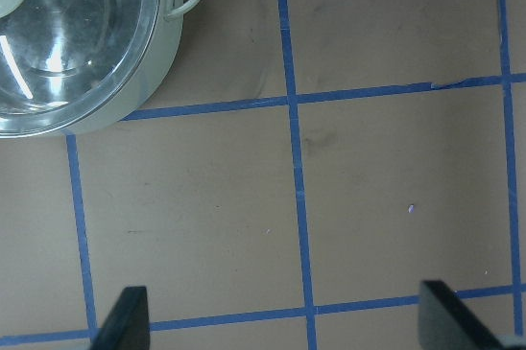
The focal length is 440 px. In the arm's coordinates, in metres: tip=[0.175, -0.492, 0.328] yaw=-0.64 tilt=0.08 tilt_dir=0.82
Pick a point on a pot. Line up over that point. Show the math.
Pot: at (155, 61)
Spot straight below the gripper: (256, 178)
Error right in the picture ~ -0.088 m
Error up in the picture ~ 0.117 m
Picture right, in the arm's axes = (cos(yaw), sin(yaw)) = (cos(-0.64), sin(-0.64)) = (0.802, -0.597)
Picture up, in the arm's axes = (-sin(yaw), cos(yaw)) = (0.597, 0.802)
Move = error right * picture right + error up * picture up = -0.088 * (0.802, -0.597) + 0.117 * (0.597, 0.802) = (-0.001, 0.146) m
New position = tip + move = (0.175, -0.492) + (-0.001, 0.146) = (0.174, -0.346) m
Distance to move = sqrt((-0.001)**2 + 0.146**2) = 0.146 m
Lined up before moving (within 0.02 m)? 0.146 >= 0.02, so no
